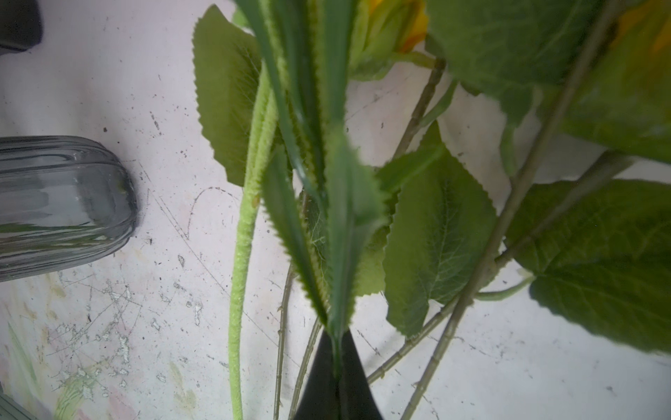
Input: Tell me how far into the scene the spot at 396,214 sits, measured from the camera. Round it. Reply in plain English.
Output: The z-distance from the camera to the spot at 396,214 is 0.10 metres.
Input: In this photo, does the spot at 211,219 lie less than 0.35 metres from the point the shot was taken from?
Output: yes
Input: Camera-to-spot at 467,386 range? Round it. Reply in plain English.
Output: By my estimate, the spot at 467,386 is 0.14 metres from the camera.
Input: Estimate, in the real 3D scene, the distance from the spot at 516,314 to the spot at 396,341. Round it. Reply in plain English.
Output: A straight line from the spot at 516,314 to the spot at 396,341 would be 0.07 metres long.
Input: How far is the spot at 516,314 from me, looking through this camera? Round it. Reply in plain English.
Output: The depth of the spot at 516,314 is 0.12 metres.
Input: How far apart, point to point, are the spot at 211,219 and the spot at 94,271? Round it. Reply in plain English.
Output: The distance separating the spot at 211,219 and the spot at 94,271 is roughly 0.20 metres.
